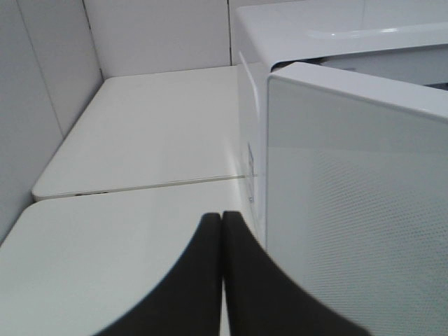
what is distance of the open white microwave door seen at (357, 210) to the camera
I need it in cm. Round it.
23 cm
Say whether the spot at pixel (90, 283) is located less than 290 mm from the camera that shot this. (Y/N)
N
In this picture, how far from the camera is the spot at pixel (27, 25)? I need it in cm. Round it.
61 cm
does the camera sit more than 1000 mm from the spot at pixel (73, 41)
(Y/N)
N
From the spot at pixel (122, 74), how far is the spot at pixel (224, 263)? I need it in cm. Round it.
96 cm
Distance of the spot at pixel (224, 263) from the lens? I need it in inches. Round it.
4 in
